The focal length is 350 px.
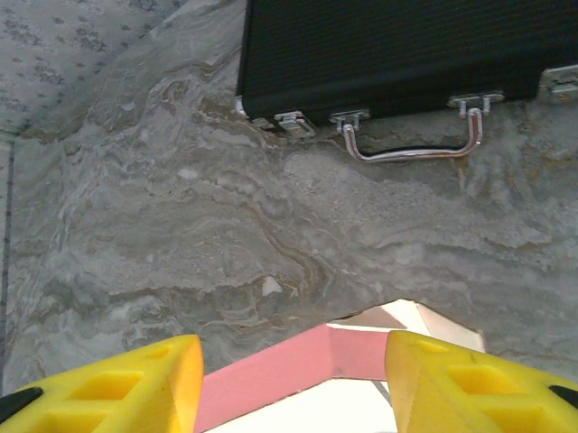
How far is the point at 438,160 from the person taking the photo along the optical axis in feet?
0.928

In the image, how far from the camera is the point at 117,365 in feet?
0.242

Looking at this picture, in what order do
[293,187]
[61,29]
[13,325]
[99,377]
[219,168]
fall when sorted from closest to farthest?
[99,377], [293,187], [219,168], [61,29], [13,325]

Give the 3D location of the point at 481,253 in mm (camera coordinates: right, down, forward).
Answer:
(140, 26, 256)

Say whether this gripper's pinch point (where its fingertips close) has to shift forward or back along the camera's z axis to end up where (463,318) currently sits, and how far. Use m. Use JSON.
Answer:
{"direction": "forward", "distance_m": 0.161}

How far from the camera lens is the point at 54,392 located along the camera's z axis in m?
0.064

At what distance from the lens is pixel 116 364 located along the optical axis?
0.074 metres

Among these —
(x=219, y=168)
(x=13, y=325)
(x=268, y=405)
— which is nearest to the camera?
(x=268, y=405)

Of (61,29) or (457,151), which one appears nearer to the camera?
(457,151)

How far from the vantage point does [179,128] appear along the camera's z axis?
44.7 centimetres

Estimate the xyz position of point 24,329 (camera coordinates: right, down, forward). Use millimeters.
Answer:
(-417, 178, 549)

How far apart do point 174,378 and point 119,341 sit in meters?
0.423

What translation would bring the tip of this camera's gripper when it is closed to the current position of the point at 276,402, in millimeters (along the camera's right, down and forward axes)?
(-6, 27, 25)

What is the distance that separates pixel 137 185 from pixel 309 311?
0.298 meters

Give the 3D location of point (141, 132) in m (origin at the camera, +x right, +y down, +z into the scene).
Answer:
(-0.206, -0.118, 0.487)

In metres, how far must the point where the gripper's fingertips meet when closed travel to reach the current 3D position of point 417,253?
0.210

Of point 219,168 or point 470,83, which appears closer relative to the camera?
point 470,83

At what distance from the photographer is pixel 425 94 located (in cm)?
25.3

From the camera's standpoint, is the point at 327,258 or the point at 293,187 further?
the point at 293,187

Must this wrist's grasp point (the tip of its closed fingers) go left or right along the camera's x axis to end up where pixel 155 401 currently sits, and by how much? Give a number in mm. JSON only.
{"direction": "left", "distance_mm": 26}

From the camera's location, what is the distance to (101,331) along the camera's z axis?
0.455 metres

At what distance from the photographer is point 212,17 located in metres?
0.452

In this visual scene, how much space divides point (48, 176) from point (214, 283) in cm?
42.3

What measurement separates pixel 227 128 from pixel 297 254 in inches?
6.88

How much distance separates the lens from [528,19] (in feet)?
0.684

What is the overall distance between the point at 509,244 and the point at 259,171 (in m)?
0.234

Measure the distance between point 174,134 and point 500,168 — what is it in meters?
0.365
